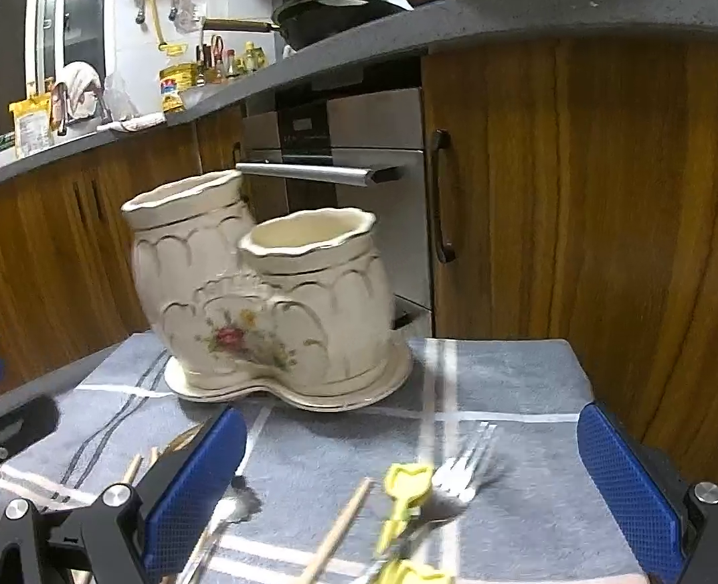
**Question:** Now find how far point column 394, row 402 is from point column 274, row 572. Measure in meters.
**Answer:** about 0.139 meters

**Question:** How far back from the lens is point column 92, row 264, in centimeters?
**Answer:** about 114.0 centimeters

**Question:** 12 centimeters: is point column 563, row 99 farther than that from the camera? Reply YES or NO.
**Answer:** YES

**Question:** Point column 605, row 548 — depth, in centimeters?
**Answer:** about 13.9 centimeters

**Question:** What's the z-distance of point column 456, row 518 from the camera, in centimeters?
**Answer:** about 17.7 centimeters

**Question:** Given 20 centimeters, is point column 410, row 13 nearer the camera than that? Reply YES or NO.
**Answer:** NO

